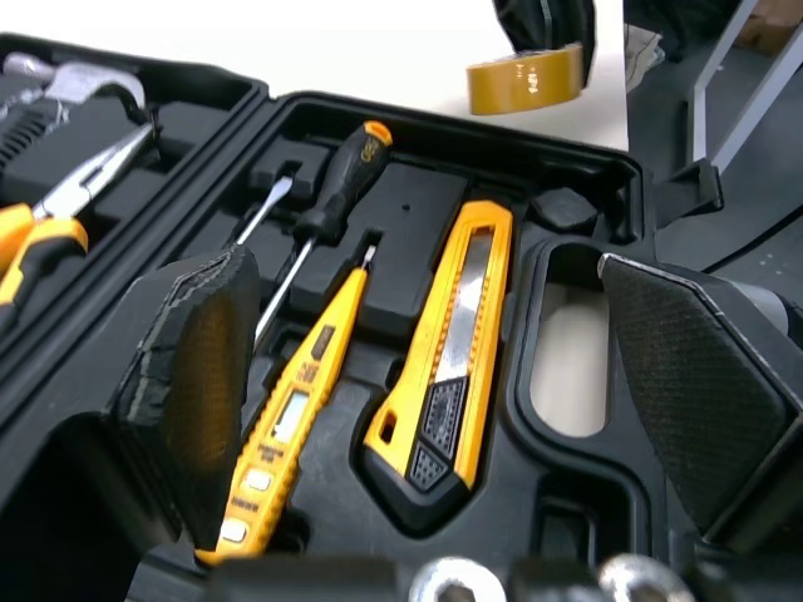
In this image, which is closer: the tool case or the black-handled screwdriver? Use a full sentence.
Of the black-handled screwdriver and the tool case, the one nearer the lens is the tool case.
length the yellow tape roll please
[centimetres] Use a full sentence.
The length of the yellow tape roll is about 5.2 cm.
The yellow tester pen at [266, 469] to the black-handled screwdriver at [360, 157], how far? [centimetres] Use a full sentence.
The vector from the yellow tester pen at [266, 469] to the black-handled screwdriver at [360, 157] has a length of 14.9 cm.
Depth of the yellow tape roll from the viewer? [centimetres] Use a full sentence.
The range from the camera to the yellow tape roll is 22.0 cm.
